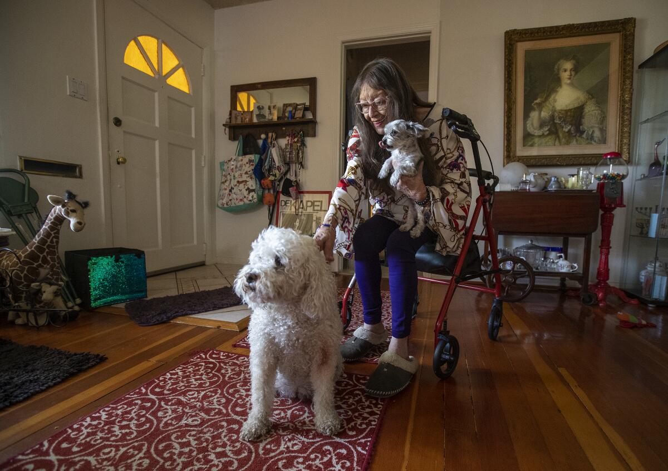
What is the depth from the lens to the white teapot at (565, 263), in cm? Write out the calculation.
Edges: (556, 265), (578, 265)
Real span across the view: about 16.6 cm
Apparent span = 578 - 556 = 22 px
Focal length: about 330 px
Depth = focal length * real span / apparent span = 330 * 16.6 / 22 = 249.0 cm
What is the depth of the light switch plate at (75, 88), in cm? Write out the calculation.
Edges: (66, 76), (87, 100)
Real span across the view: about 22.1 cm
Apparent span = sqrt((87 - 66)^2 + (100 - 76)^2) = 32 px
Depth = focal length * real span / apparent span = 330 * 22.1 / 32 = 227.9 cm
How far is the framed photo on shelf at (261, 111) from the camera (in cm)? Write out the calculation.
Edges: (259, 103), (259, 122)
Real span across the view: about 19.4 cm
Apparent span = 122 - 103 = 19 px
Depth = focal length * real span / apparent span = 330 * 19.4 / 19 = 336.9 cm
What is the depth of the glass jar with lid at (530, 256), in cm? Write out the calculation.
Edges: (513, 248), (539, 267)
Real span across the view: about 25.6 cm
Apparent span = sqrt((539 - 513)^2 + (267 - 248)^2) = 32 px
Depth = focal length * real span / apparent span = 330 * 25.6 / 32 = 264.0 cm
